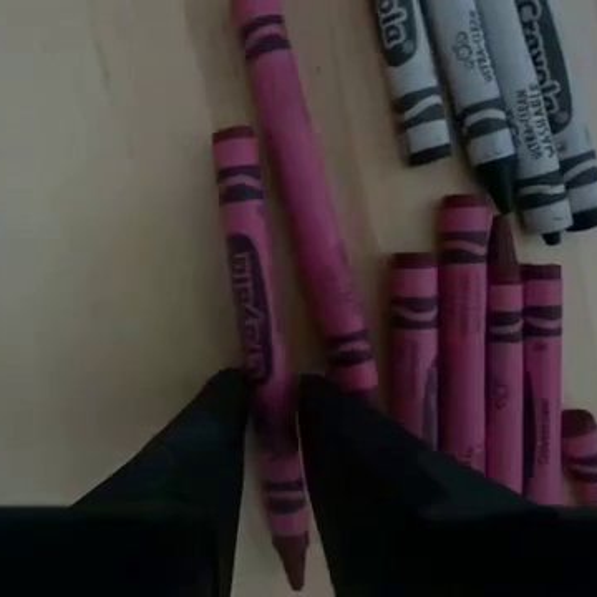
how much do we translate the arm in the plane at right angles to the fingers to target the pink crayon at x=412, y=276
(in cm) right 2.5cm, up 2.4cm
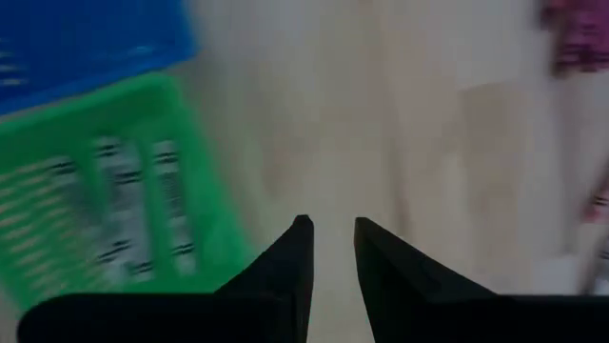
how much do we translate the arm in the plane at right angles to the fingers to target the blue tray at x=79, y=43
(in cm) left 13.5cm, up 6.3cm
